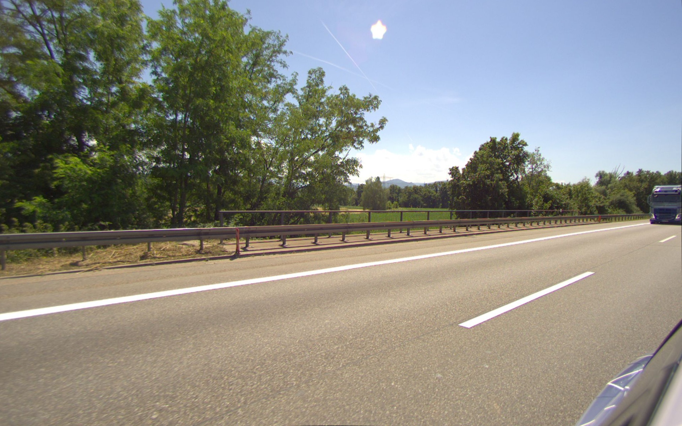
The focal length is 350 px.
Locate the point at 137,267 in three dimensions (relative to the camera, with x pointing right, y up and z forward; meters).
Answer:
(-4.45, -1.27, 7.88)

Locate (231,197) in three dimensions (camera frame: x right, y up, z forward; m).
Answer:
(-6.07, 0.61, 20.42)

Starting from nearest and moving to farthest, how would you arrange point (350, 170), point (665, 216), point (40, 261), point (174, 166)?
point (40, 261) → point (174, 166) → point (350, 170) → point (665, 216)

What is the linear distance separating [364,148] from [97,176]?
12.9 m

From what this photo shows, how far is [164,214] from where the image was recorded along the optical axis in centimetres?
1849

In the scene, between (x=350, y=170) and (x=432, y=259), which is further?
(x=350, y=170)

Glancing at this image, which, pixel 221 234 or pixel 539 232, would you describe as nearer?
pixel 221 234

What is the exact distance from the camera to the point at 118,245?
32.1 ft

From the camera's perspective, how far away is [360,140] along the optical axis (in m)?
19.9

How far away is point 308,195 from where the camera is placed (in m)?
21.7

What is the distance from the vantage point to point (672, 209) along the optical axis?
3501cm

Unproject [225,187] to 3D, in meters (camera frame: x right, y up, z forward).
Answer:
(-5.93, 1.12, 18.74)

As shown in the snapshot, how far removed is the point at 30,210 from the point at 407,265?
10.8 metres

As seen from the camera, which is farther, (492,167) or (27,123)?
(492,167)

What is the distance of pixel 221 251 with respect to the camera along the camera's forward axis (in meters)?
9.46

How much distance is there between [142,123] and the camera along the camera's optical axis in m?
17.7

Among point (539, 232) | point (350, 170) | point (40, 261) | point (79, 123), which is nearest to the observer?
point (40, 261)

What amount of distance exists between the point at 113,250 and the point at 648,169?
104 metres

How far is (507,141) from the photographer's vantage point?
43.2 metres

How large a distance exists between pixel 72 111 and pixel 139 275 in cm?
932

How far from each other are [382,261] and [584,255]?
6658 mm

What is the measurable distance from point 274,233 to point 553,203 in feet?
139

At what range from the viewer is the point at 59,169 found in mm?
10704
